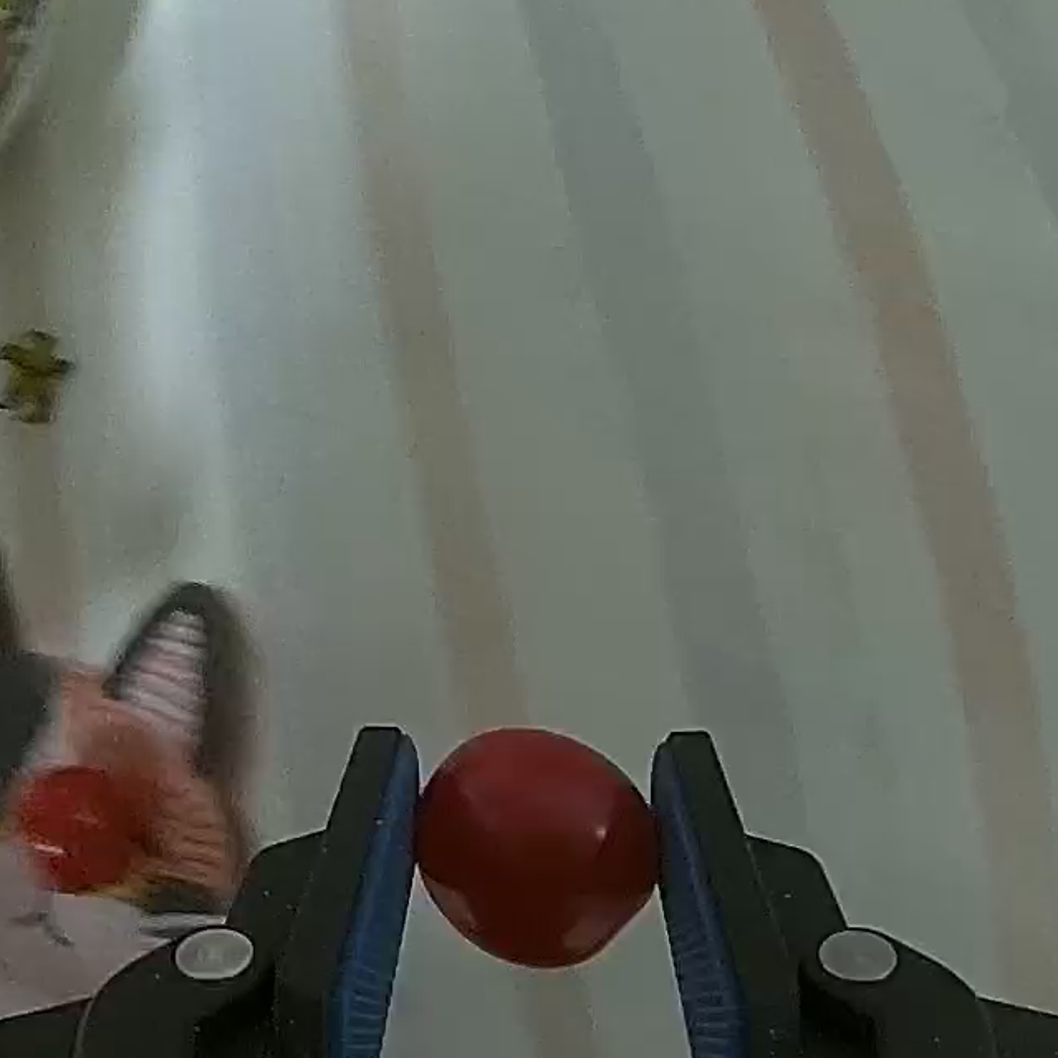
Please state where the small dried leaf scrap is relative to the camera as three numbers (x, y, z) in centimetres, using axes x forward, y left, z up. (21.1, 11.4, 2.8)
